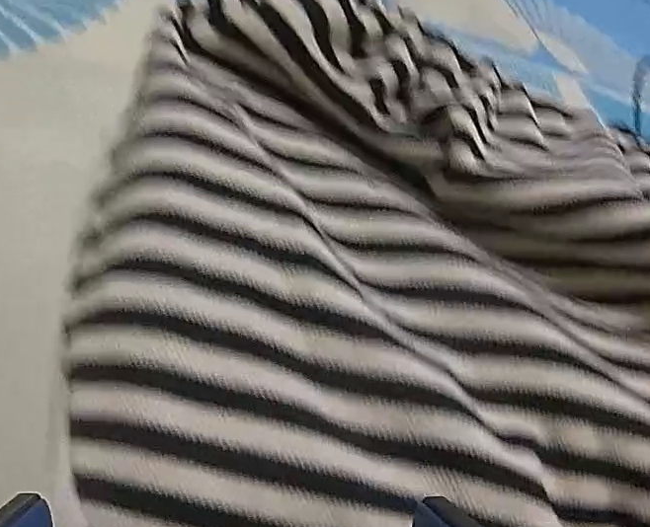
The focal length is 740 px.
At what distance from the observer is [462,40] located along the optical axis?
0.51 m

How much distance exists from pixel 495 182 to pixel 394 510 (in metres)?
0.14

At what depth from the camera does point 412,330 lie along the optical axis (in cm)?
23.1

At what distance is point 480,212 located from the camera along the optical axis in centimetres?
27.6

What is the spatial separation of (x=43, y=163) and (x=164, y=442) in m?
0.16

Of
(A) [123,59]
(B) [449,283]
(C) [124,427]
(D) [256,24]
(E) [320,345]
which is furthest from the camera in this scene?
(A) [123,59]

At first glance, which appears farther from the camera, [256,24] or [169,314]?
[256,24]

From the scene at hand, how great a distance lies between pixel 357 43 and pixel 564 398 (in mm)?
161

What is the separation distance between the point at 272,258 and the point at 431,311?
0.05 meters

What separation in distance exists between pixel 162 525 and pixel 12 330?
0.325ft

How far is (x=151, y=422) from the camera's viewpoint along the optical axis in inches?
7.34

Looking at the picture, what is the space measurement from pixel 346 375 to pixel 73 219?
0.14 m

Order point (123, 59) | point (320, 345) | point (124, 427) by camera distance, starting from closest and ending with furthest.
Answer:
point (124, 427) < point (320, 345) < point (123, 59)

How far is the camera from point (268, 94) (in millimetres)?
285

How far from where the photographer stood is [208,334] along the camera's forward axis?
8.04 inches

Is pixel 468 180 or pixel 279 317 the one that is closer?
pixel 279 317

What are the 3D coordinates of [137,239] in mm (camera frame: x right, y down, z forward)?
(-57, -8, 220)

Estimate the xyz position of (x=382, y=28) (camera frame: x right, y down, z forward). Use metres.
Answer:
(0.026, -0.099, 0.298)

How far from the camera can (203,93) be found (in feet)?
0.88

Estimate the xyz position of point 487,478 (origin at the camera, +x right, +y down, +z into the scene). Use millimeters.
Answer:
(48, 60, 202)

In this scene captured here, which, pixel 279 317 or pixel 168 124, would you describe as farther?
pixel 168 124

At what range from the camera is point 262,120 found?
27.7 centimetres

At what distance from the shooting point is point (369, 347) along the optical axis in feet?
0.70
